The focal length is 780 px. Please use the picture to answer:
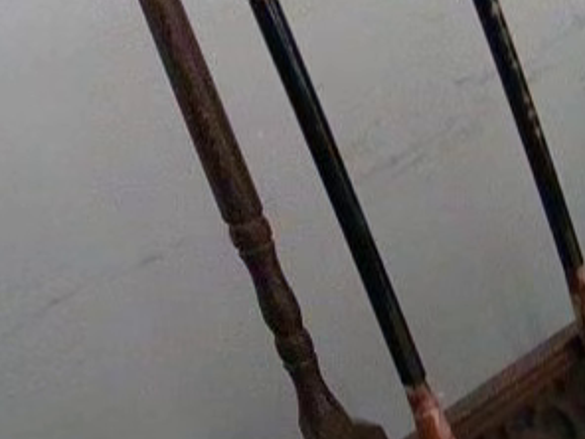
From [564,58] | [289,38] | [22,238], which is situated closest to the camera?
[289,38]

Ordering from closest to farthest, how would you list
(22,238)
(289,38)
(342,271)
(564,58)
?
(289,38), (22,238), (342,271), (564,58)

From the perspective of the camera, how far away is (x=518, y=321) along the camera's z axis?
1.598 feet

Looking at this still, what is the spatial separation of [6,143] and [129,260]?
0.082m

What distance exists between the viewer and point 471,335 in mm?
474

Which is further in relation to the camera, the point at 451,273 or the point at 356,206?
the point at 451,273

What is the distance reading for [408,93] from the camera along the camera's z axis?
43.4 cm

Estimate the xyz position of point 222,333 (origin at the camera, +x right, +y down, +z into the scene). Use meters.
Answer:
(-0.037, 0.060, 0.408)

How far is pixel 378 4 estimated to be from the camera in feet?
1.371

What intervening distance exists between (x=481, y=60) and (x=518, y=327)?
6.40 inches

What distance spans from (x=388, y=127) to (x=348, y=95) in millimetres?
30

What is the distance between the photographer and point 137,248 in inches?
15.03

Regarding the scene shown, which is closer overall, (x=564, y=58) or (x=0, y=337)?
(x=0, y=337)

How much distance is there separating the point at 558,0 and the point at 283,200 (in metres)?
0.204

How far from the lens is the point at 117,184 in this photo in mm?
373

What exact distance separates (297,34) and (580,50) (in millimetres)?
185

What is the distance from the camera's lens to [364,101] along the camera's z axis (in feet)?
1.389

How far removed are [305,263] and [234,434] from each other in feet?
0.326

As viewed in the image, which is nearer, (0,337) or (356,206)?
(356,206)

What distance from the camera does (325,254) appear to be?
427 millimetres

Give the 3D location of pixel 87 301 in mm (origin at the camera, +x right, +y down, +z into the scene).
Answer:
(-100, 40, 375)

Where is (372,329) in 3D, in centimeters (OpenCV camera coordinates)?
(4.4, 6.2, 44.4)

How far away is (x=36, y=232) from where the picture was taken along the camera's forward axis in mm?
359
